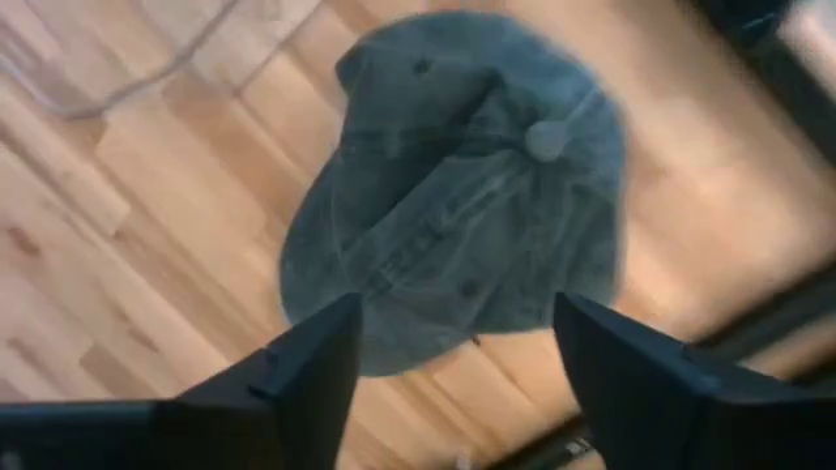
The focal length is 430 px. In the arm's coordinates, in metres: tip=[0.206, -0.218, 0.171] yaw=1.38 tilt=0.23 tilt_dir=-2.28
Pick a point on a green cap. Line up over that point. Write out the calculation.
Green cap: pixel (457, 196)
Spot straight below the gripper: (488, 234)
Gap right in the image ≈ -0.013 m
Gap up in the image ≈ 0.016 m
Image right, in the arm's axes = (cos(yaw), sin(yaw)) = (cos(1.38), sin(1.38)) = (0.190, 0.982)
Image up, in the arm's axes = (-sin(yaw), cos(yaw)) = (-0.982, 0.190)
Move = gap right · image right + gap up · image up = -0.013 · (0.190, 0.982) + 0.016 · (-0.982, 0.190) = (-0.018, -0.010) m
Target = tip + move = (0.206, -0.218) + (-0.018, -0.010) = (0.188, -0.228) m
Length of the move = √((-0.018)² + (-0.010)²) = 0.021 m
Lined up to begin with (within 0.02 m)? 0.021 ≥ 0.02, so no
